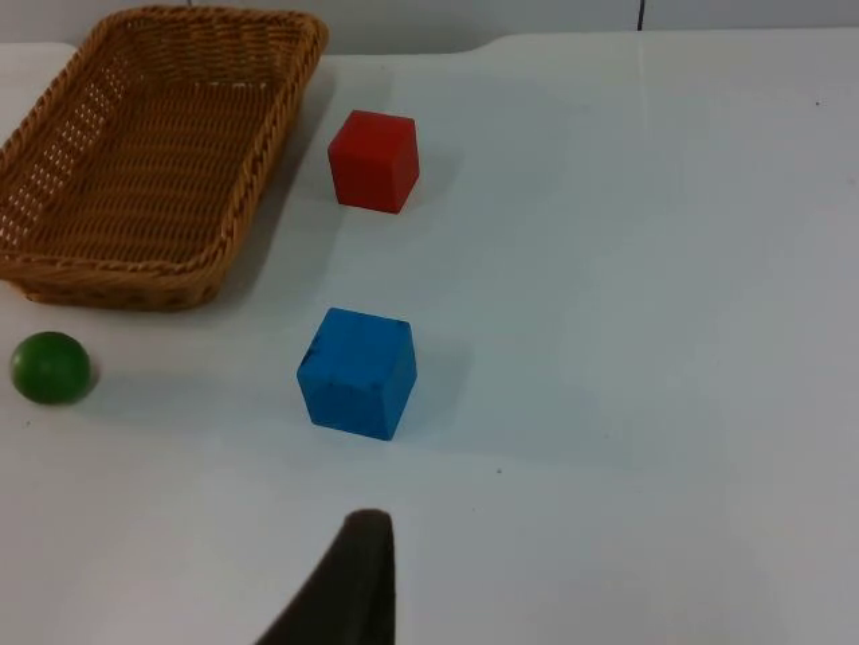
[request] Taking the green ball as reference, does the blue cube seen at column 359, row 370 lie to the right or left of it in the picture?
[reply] right
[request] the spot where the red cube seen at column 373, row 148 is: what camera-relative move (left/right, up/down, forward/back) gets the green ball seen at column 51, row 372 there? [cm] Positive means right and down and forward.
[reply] [17.7, -14.9, 8.5]
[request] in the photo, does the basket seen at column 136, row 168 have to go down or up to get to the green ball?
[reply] down
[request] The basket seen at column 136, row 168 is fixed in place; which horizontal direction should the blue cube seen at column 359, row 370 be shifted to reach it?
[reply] left
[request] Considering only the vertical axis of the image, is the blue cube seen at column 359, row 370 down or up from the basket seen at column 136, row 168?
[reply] down
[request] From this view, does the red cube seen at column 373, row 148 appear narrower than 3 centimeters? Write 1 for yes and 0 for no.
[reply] 0
